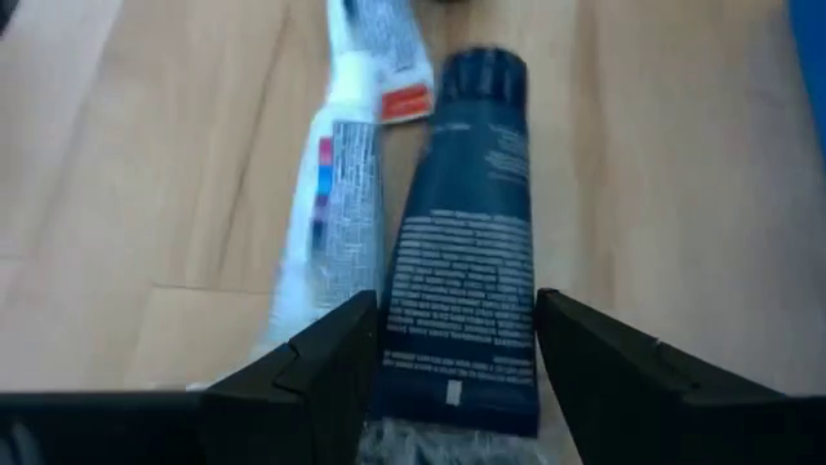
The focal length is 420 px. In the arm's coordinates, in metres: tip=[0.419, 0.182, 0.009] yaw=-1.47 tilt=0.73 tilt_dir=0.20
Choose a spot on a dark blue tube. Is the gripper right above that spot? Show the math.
Dark blue tube: pixel (466, 258)
Where the gripper would land: (455, 307)
Gap right in the picture ≈ 0.003 m
Gap up in the picture ≈ 0.010 m
Picture right, in the arm's axes = (cos(yaw), sin(yaw)) = (cos(-1.47), sin(-1.47)) = (0.101, -0.995)
Picture up, in the arm's axes = (-sin(yaw), cos(yaw)) = (0.995, 0.101)
Move = gap right × picture right + gap up × picture up = 0.003 × (0.101, -0.995) + 0.010 × (0.995, 0.101) = (0.010, -0.002) m
New position = tip + move = (0.419, 0.182) + (0.010, -0.002) = (0.429, 0.180) m
Length of the move = √(0.010² + (-0.002)²) = 0.010 m
Lined up (within 0.02 m)? 0.010 < 0.02, so yes
